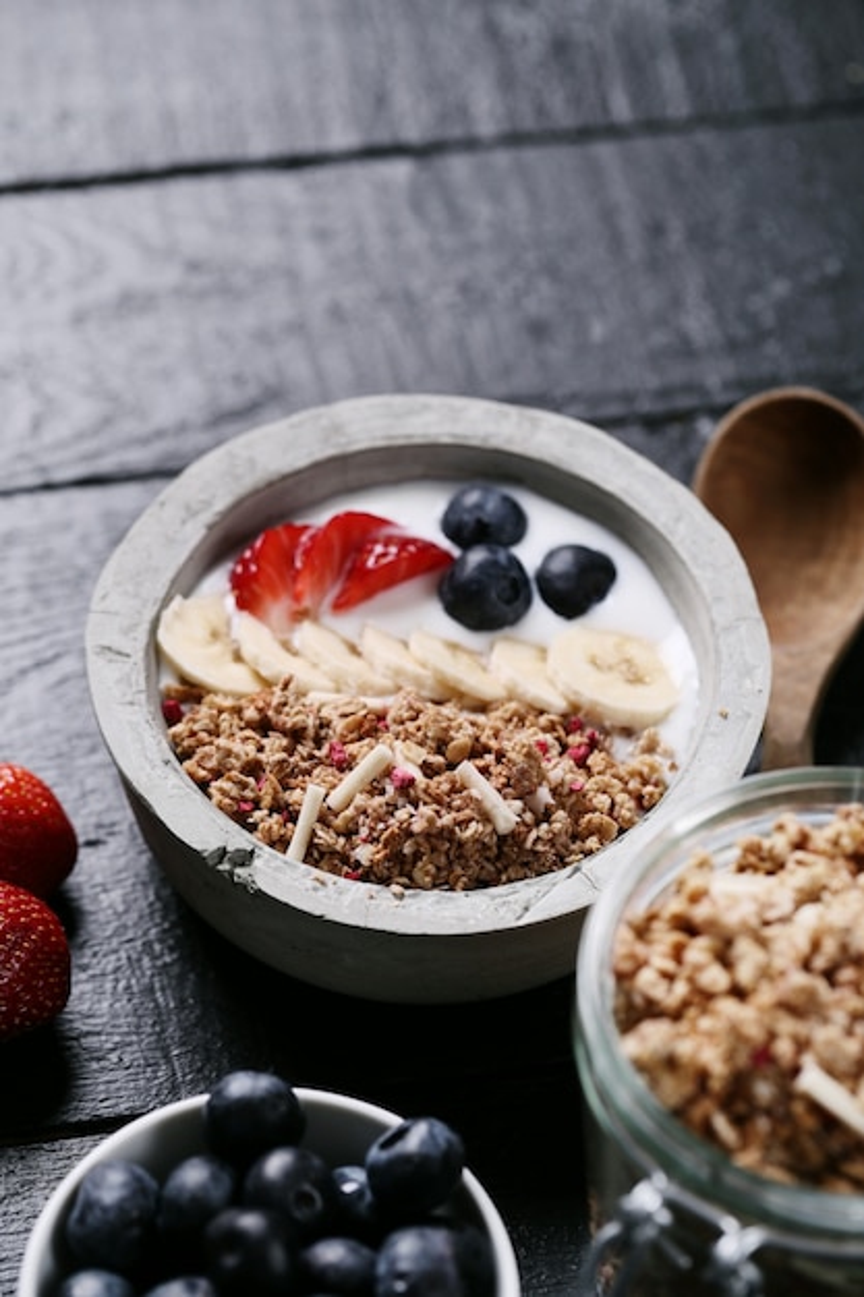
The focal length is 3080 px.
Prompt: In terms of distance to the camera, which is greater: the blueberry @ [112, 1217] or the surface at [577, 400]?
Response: the surface at [577, 400]

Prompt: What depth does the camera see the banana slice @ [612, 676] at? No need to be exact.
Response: 0.59 m

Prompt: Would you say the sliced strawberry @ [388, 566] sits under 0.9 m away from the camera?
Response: yep

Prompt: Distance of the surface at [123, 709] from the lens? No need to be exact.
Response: 0.57 m

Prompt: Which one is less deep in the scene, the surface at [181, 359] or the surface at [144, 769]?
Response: the surface at [144, 769]

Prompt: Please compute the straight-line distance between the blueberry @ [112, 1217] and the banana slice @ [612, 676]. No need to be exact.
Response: 0.15 m

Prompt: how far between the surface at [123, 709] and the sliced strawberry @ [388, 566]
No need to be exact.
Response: 0.06 m

